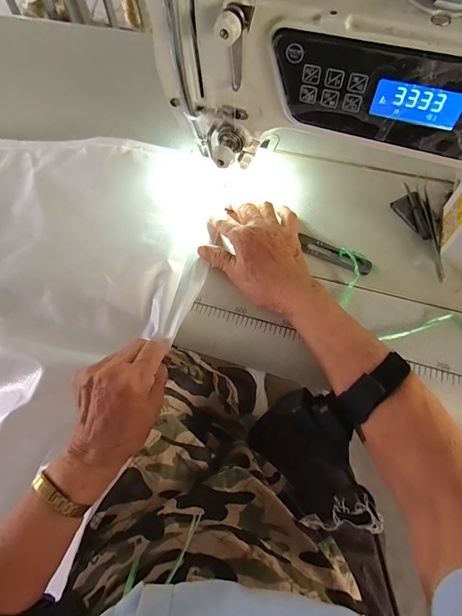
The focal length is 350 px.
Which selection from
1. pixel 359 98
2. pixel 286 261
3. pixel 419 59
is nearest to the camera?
pixel 419 59

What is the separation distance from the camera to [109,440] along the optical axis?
0.285 meters

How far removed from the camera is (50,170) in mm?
425

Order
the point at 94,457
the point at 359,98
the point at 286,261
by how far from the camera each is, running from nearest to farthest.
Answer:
the point at 359,98 → the point at 94,457 → the point at 286,261

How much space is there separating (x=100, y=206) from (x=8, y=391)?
8.50 inches

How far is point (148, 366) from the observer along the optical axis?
293 millimetres

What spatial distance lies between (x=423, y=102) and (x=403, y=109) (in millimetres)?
13

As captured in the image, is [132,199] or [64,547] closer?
[64,547]

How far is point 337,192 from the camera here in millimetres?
423

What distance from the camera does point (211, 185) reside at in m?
0.423

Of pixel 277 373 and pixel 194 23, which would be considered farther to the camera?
pixel 277 373

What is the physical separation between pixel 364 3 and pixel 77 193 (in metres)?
0.328

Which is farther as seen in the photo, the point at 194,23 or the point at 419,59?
the point at 194,23

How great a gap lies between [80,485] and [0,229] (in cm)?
28.7

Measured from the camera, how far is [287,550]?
0.381 meters

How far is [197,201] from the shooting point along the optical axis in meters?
0.414

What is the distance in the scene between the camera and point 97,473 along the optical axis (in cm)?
28.8

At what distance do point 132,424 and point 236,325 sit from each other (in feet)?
0.447

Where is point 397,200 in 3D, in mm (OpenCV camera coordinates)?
(194, -126, 409)

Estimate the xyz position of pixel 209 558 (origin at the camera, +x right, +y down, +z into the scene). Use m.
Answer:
(-0.021, 0.241, 0.342)

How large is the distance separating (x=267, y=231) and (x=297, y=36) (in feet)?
0.543

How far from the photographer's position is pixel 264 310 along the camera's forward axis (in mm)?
365

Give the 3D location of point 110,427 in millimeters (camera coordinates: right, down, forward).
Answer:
(-96, 95, 284)
